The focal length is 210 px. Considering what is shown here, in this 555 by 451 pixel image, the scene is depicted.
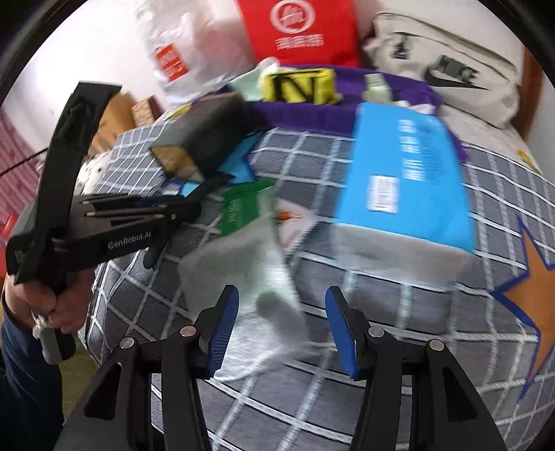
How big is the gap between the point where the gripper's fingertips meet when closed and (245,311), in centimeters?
3.9

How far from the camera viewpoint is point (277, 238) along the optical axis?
16.8cm

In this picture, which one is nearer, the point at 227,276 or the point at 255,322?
the point at 255,322

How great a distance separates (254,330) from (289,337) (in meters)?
0.026

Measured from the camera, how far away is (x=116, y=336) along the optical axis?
14.8 centimetres

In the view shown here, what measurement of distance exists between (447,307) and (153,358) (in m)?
0.173

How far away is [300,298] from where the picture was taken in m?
0.144

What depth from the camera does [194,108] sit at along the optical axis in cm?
23.5

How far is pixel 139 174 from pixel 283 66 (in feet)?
1.191

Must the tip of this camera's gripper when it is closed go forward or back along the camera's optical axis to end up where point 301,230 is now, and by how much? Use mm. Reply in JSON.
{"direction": "forward", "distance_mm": 38}

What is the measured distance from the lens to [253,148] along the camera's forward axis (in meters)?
0.248

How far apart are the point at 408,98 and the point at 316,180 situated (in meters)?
0.257

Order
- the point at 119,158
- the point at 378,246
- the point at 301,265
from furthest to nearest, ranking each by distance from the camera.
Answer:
the point at 119,158 > the point at 301,265 > the point at 378,246

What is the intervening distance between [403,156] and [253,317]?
0.153 meters

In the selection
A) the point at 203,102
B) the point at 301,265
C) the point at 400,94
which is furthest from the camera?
the point at 400,94

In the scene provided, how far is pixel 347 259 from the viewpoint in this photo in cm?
13.7

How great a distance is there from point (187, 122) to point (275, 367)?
0.864ft

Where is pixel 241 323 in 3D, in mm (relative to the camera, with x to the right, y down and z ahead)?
(-30, 64, 145)

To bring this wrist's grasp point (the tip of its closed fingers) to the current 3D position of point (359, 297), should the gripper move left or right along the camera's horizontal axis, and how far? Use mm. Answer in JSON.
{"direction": "right", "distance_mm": 52}

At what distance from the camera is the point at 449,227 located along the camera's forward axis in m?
0.091

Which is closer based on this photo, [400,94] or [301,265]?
[301,265]

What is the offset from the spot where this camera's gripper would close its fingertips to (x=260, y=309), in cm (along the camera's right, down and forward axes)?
(-1.7, 1.6, 1.8)

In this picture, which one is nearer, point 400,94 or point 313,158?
point 313,158

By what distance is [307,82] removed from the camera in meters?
0.249

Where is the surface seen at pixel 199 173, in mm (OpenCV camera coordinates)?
(-93, -70, 221)

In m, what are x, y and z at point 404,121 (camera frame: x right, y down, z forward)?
(0.104, -0.097, 0.140)

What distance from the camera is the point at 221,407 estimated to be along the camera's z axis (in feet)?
0.367
